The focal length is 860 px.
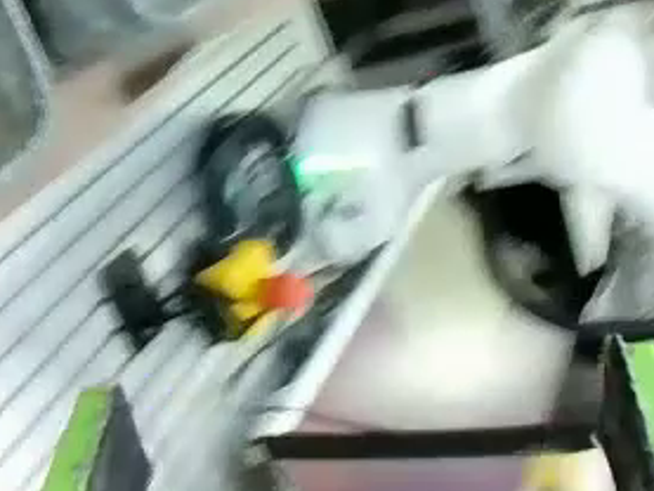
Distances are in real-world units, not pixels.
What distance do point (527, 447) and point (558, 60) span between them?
17.27 inches

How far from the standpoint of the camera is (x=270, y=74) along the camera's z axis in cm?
99.5

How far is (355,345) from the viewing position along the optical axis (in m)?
1.000

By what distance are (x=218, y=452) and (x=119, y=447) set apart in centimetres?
73.3

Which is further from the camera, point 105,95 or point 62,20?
point 105,95

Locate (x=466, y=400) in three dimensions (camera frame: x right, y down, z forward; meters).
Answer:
(0.186, 0.210, 1.132)

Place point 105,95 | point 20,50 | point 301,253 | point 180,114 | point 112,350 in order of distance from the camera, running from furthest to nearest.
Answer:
point 301,253 > point 180,114 > point 112,350 > point 105,95 > point 20,50

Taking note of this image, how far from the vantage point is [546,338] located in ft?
4.499

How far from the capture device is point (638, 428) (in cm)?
11.7

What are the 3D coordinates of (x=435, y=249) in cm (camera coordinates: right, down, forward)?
(15.2, 0.6, 119.3)

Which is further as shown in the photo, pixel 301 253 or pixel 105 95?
pixel 301 253

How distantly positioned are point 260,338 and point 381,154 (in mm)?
243

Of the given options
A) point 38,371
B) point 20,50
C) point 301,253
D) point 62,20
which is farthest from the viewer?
point 301,253

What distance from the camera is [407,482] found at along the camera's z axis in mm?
951

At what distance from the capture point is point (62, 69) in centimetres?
51.4

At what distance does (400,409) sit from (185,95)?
0.451 m

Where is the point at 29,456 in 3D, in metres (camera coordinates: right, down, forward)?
(-0.230, 0.168, 0.629)

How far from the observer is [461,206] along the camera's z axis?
1.270 metres

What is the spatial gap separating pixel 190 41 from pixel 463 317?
0.695 meters

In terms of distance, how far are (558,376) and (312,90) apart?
637 millimetres

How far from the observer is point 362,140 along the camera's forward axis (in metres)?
0.955

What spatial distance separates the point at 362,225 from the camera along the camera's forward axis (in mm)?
1027

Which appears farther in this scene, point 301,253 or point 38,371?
point 301,253
